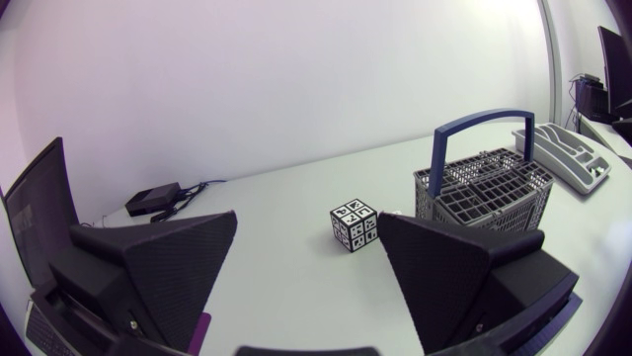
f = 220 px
Where along the depth axis is the cube at pixel (356, 226), counting from the camera? No need to be exact. -> It's 344 millimeters away.
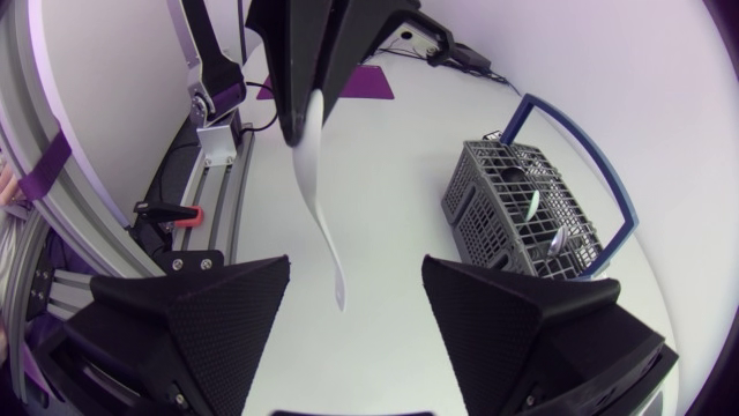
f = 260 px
Where along the depth axis is the spoon at pixel (308, 169), counting from the camera? No need to be exact. -> It's 84 millimeters away.
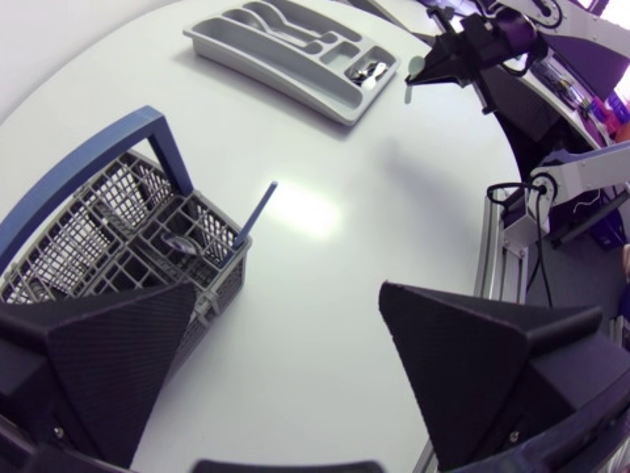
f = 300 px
Where along the depth axis is the blue-handled utensil at pixel (251, 221), counting from the camera? No need to be exact. -> It's 190 millimeters away.
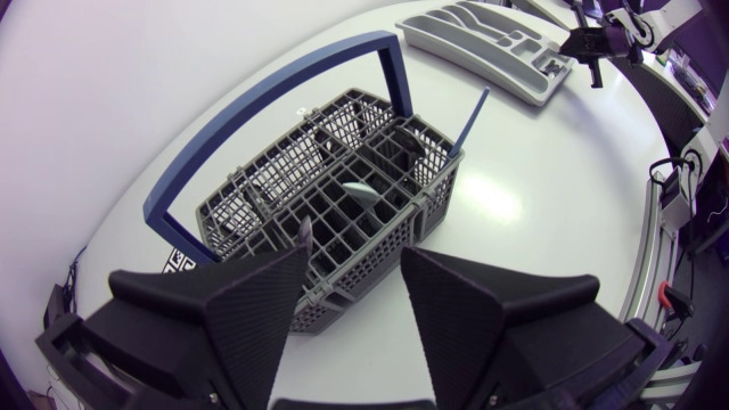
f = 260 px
Where along the depth axis is the blue-handled utensil at pixel (473, 119), counting from the camera? No need to be exact. -> It's 173 millimeters away.
